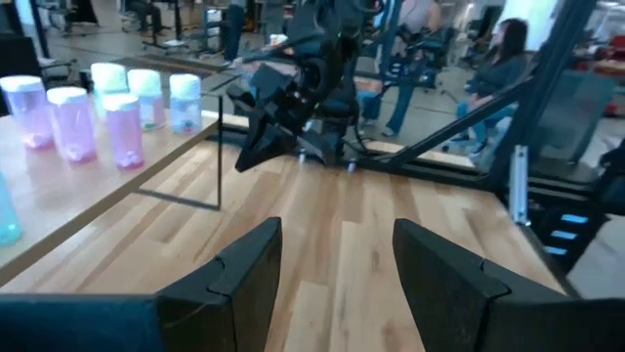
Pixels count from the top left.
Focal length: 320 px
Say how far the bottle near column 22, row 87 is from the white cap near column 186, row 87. Roughly 14 centimeters in a straight line.
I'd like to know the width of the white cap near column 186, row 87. Around 3 centimeters across.
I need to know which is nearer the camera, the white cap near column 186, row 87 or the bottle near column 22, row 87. The bottle is closest.
